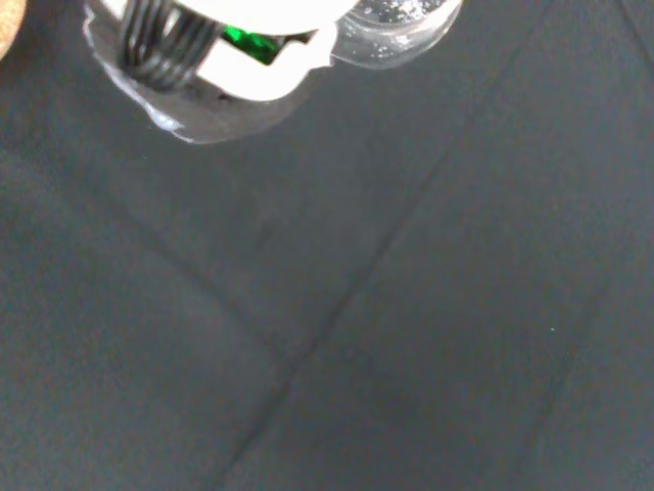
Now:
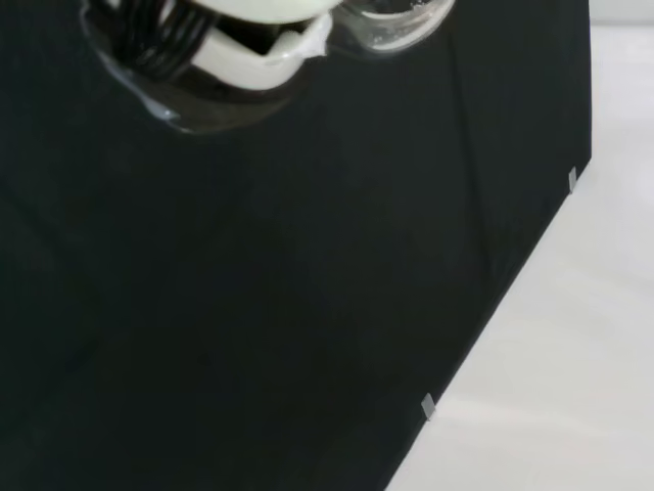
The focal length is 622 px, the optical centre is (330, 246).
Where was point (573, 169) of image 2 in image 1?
out of view
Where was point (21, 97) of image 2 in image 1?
[155, 167]
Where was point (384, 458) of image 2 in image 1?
out of view
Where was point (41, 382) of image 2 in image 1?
[228, 455]
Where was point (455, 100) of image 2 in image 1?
[640, 77]
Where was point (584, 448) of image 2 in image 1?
out of view
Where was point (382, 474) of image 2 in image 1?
out of view
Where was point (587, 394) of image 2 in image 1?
out of view
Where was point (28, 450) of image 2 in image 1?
out of view
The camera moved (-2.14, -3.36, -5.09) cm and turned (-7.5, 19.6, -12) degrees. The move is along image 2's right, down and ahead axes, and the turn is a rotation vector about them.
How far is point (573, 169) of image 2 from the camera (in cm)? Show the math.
Match in image 1: out of view, so can't triangulate
Depth ≈ 98.8 cm
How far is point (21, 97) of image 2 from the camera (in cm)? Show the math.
Match in image 1: (155, 167)
Lens distortion: small
Corrected for the turn = (155, 167) rotated by (7.5, -19.6, 12) degrees = (-84, -8)
Parallax in x = -84 − 21 = -105 px
Pixels from centre = -84 − 330 = -414 px
Depth = (focal length × move right − pixels from centre × move ahead) ÷ parallax = (622 × (-2.14) − (-414) × (-5.09)) ÷ (-105) = (-1331.08 − 2107.26) ÷ (-105) = -3438.34 ÷ (-105) = 32.7 cm
